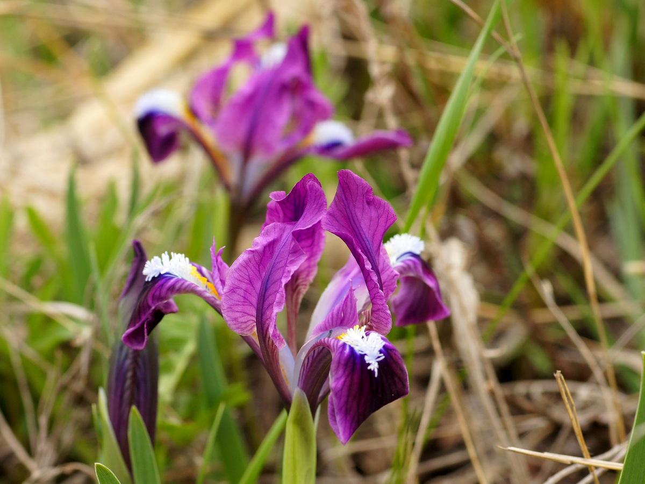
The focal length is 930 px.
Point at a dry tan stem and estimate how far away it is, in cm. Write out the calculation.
Location: (573, 336)
Endpoints: (529, 267), (610, 420)
Apparent size = √((610 - 529)² + (420 - 267)²) = 173 px
Physical size ≈ 4.1 cm
Depth = focal length · physical size / apparent size = 930 · 4.1 / 173 = 22.0 cm
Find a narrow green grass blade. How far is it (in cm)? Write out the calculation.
Location: (76, 241)
Endpoints: (70, 171), (81, 302)
Apparent size = √((81 - 70)² + (302 - 171)²) = 131 px
Physical size ≈ 3.4 cm
Depth = focal length · physical size / apparent size = 930 · 3.4 / 131 = 24.1 cm
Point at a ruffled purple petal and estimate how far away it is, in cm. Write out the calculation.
Location: (270, 277)
Endpoints: (278, 390), (305, 177)
Apparent size = √((305 - 278)² + (390 - 177)²) = 215 px
Physical size ≈ 3.7 cm
Depth = focal length · physical size / apparent size = 930 · 3.7 / 215 = 16.0 cm
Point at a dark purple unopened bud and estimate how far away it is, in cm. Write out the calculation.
Location: (132, 367)
Endpoints: (130, 467), (136, 241)
Apparent size = √((136 - 130)² + (467 - 241)²) = 226 px
Physical size ≈ 4.3 cm
Depth = focal length · physical size / apparent size = 930 · 4.3 / 226 = 17.7 cm
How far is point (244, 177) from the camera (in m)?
0.263
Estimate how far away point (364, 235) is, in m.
0.161
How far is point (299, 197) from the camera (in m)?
0.162
